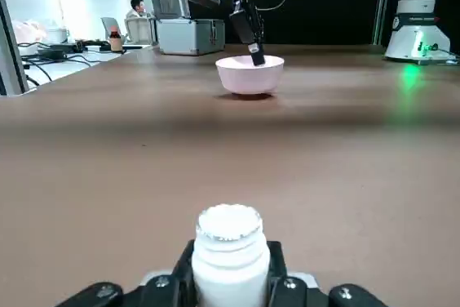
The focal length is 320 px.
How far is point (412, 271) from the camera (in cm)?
17.8
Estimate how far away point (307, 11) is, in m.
1.592
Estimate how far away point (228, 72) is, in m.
0.496
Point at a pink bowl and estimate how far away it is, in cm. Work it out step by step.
Location: (243, 77)
Endpoints: (219, 75), (280, 75)
Size in the image = 280 − 219 = 61 px
Physical size ≈ 9.9 cm
Depth = focal length × physical size / size in the image = 320 × 9.9 / 61 = 51.9 cm
